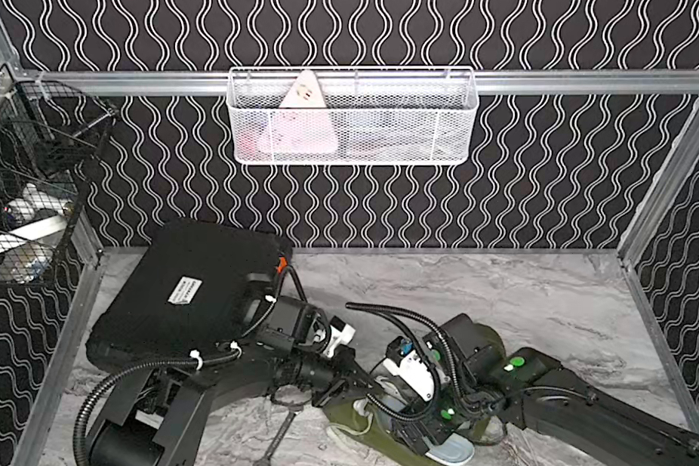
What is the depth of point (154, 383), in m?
0.584
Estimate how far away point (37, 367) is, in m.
1.059
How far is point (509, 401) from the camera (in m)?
0.605
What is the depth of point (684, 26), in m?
0.893
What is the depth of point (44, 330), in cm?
108.5
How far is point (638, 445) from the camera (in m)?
0.501
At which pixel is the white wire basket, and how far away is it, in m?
(371, 116), 1.302 m
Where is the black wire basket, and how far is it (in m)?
(7, 193), 0.962 m
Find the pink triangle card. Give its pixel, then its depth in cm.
(302, 122), 88.1 cm
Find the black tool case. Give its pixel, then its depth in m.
(183, 301), 1.049 m
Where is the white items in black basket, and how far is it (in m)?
(35, 216), 0.868 m
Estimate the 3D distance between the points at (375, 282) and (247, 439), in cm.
42.5
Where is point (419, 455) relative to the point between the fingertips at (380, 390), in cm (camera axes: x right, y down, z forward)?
4.0, 6.8, -14.8
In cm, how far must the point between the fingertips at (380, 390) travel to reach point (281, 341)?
20.6
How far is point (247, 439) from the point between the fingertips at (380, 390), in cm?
24.2
